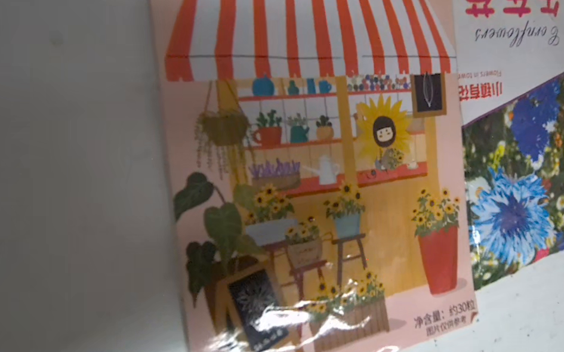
Input: Check which of the spot at <511, 93> and the spot at <189, 36> is farther from the camera. Answer in JSON.
Output: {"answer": "spot at <511, 93>"}
Input: If you stretched a string from the spot at <189, 36> straight to the spot at <511, 93>, how long would it be in cm? Answer in JSON.
Output: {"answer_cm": 13.9}
Input: What is the depth value of the spot at <318, 228> in cm? Answer in JSON.
Output: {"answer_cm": 14.5}
Input: hey which is further back, the spot at <484, 94> or the spot at <111, 215>
Answer in JSON.
Output: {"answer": "spot at <484, 94>"}
